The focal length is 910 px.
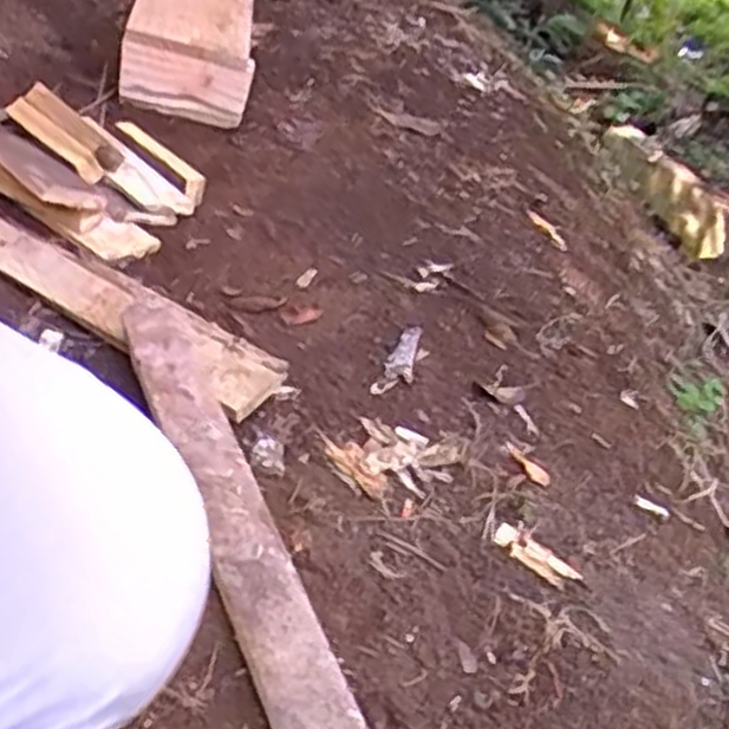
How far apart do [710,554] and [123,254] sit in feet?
2.78

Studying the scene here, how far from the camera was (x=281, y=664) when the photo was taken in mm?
671

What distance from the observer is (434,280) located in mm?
1316

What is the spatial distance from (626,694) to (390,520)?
0.869ft

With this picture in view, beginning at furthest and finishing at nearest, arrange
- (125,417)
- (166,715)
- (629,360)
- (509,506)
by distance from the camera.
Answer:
(629,360)
(509,506)
(166,715)
(125,417)

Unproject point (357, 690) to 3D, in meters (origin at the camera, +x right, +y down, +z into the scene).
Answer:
(-0.005, 0.250, 0.686)

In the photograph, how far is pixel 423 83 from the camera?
2.13 metres

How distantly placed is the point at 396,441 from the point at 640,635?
1.046 ft

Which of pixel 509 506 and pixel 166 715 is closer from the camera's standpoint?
pixel 166 715

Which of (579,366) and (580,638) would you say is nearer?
(580,638)

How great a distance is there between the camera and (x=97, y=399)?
0.38 m

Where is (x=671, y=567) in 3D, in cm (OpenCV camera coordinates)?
(35.7, 23.6, 103.8)

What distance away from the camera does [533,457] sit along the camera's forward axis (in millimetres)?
1010

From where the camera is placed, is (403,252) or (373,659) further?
(403,252)

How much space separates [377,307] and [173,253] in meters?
0.28

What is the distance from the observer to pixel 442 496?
0.91 m

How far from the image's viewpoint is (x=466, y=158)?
1.74 metres

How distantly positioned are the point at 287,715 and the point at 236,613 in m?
0.10

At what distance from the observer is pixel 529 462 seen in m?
1.00

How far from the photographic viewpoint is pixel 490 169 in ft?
5.69

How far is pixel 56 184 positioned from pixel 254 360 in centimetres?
40.5

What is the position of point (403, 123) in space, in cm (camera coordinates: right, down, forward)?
(7.6, -46.6, 178.5)

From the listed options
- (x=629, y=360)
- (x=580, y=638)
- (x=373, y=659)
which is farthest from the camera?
(x=629, y=360)
